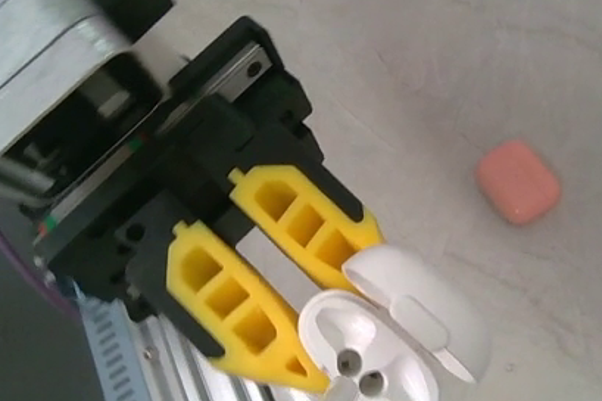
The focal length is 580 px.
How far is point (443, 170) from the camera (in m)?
0.454
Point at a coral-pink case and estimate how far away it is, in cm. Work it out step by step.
Pixel: (518, 182)
Edge pixels: (491, 151), (546, 215)
Size in the image = √((546 - 491)² + (215 - 151)²) = 84 px
Actual size ≈ 6.1 cm
Depth = focal length · actual size / size in the image = 580 · 6.1 / 84 = 42.1 cm
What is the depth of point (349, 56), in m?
0.518
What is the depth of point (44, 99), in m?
0.108
